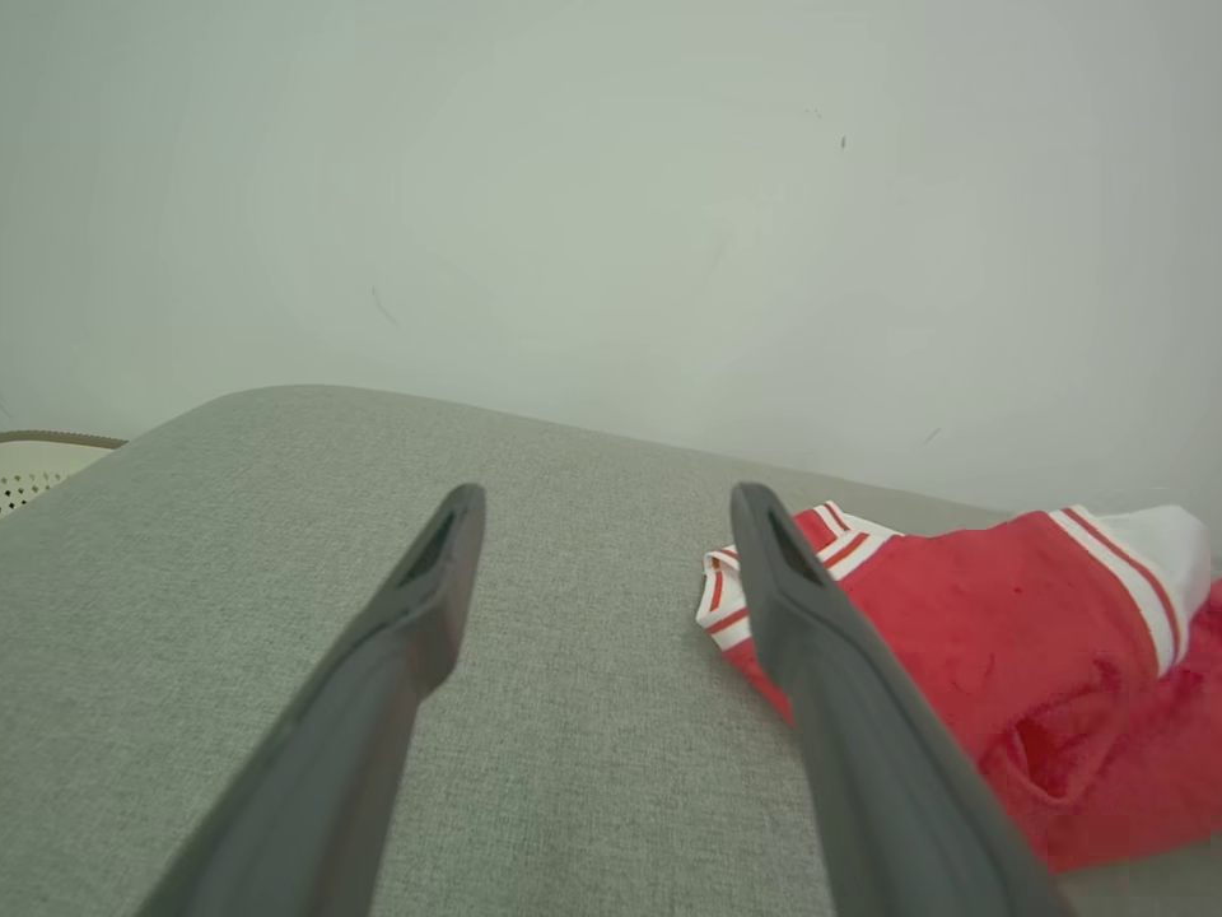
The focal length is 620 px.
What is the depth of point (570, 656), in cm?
23.8
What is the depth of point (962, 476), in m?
0.611
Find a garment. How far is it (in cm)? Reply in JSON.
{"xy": [1043, 647], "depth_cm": 18.9}
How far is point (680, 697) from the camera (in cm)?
22.9
